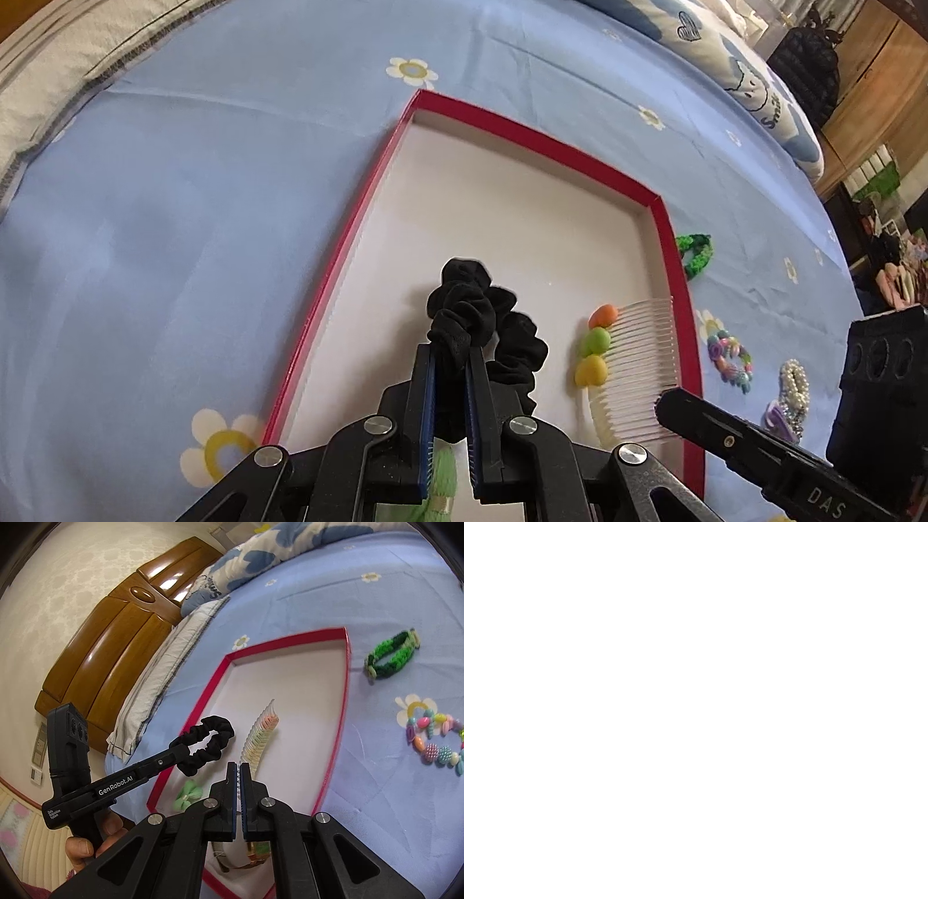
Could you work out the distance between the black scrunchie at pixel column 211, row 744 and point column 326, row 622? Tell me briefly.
About 0.237 meters.
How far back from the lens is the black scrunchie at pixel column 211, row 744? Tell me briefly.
Around 0.194 meters.
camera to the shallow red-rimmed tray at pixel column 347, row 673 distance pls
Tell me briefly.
Somewhere near 0.130 meters.
